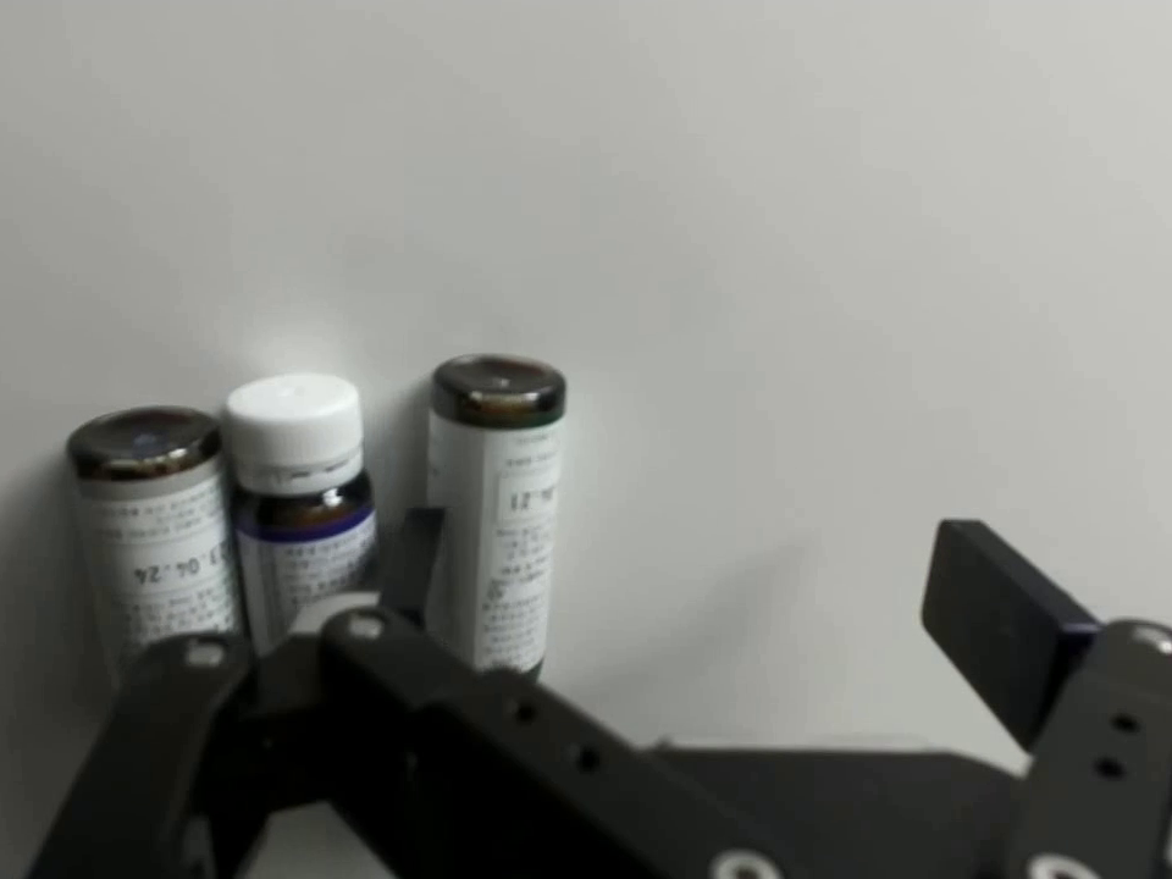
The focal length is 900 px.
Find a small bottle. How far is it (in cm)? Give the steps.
Position in the image: (291, 416)
Edge pixels: (284, 375), (315, 600)
Span in pixels = sqrt((315 - 284)^2 + (600 - 375)^2) = 227 px
True span: about 3.9 cm
Depth = focal length * true span / span in pixels = 900 * 3.9 / 227 = 15.5 cm
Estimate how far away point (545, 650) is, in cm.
19.4
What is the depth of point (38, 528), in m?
0.159
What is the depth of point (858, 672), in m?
0.217
